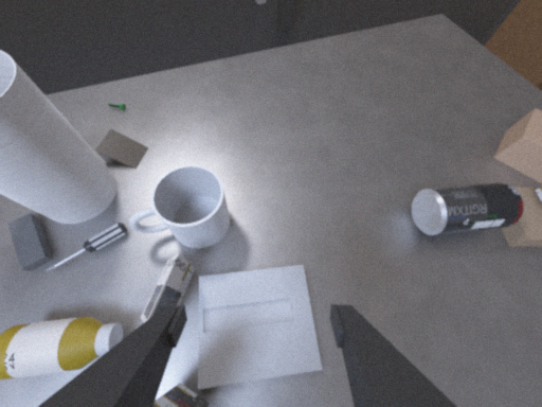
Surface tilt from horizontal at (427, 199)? roughly 90°
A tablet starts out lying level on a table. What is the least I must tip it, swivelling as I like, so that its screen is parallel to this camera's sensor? roughly 27°
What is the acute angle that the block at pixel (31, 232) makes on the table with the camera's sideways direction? roughly 54°
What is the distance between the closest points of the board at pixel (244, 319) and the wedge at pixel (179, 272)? roughly 1.1 centimeters
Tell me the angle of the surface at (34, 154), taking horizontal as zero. roughly 90°
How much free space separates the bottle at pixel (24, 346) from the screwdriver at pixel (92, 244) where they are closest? roughly 6.1 centimeters
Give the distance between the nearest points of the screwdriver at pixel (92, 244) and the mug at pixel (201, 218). roughly 3.3 centimeters
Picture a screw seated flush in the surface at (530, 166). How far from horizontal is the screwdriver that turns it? roughly 0°
